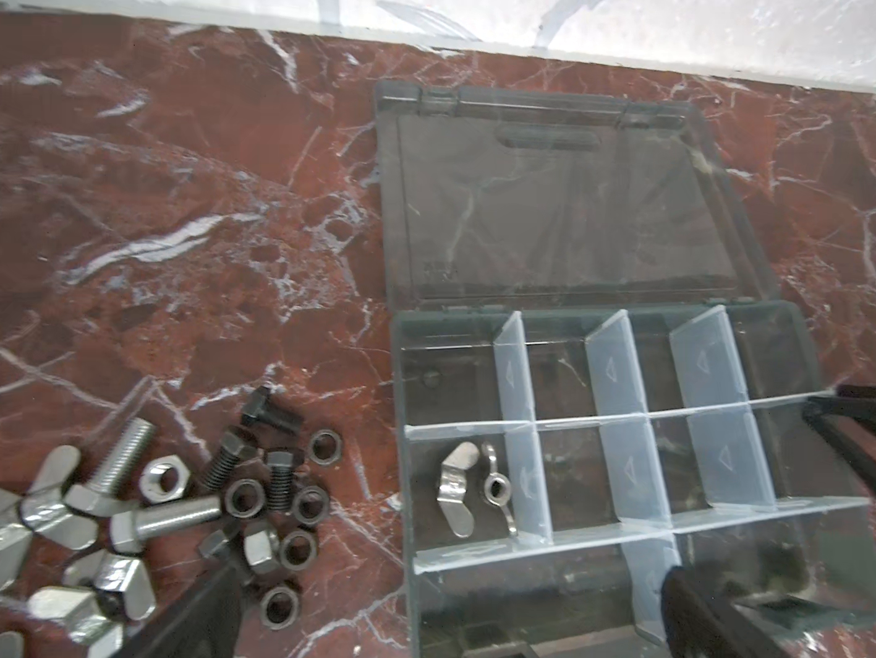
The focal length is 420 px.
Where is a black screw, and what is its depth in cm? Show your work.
Pixel: (286, 458)
Opposite edges: (284, 448), (284, 512)
Size in pixels = 512 - 448 = 64 px
Physical size ≈ 3.5 cm
Distance from the camera = focal length · physical size / size in pixels = 420 · 3.5 / 64 = 23.0 cm
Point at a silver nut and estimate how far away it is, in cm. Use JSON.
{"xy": [154, 492], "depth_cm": 23.5}
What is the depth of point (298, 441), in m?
0.266
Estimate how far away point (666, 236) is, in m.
0.362
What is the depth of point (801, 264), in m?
0.381
